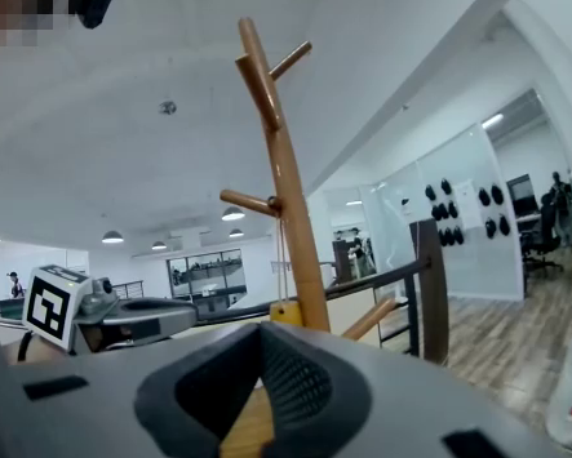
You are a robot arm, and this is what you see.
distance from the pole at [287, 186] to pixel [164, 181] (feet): 15.8
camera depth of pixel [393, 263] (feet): 13.1
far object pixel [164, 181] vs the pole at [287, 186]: pixel [164, 181]
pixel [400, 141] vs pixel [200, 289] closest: pixel [400, 141]
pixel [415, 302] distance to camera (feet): 3.9
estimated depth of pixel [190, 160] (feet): 11.8
